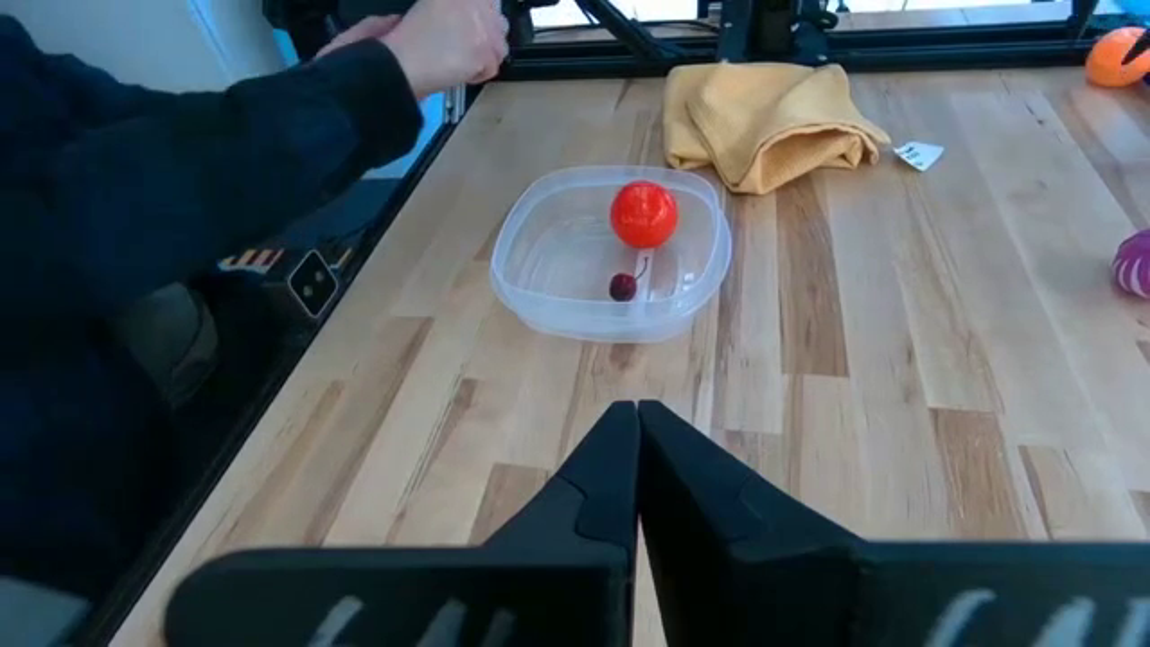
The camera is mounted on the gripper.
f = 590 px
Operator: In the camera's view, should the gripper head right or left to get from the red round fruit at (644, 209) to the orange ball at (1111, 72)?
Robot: right
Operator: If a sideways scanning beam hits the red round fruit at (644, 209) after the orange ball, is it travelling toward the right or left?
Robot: left
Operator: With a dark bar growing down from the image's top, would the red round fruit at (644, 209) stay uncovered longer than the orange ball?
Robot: yes
